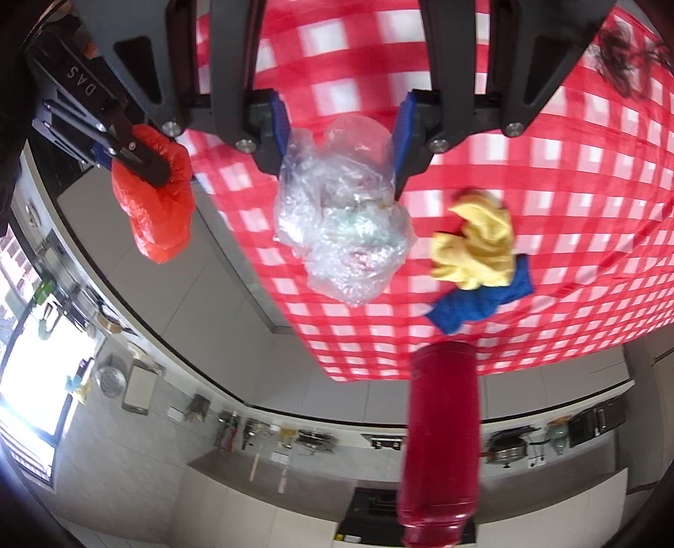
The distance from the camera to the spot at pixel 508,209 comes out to twenty-two centimetres.
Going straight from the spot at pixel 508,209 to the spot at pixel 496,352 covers thirty-one centimetres.
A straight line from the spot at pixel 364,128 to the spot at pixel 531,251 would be twenty-six centimetres long.
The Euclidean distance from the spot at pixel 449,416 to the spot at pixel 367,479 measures one hundred eighty-two centimetres.
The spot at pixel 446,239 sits twenty-five centimetres from the camera.
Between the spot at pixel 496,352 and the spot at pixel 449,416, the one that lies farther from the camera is the spot at pixel 496,352.
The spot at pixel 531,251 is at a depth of twenty-five centimetres.
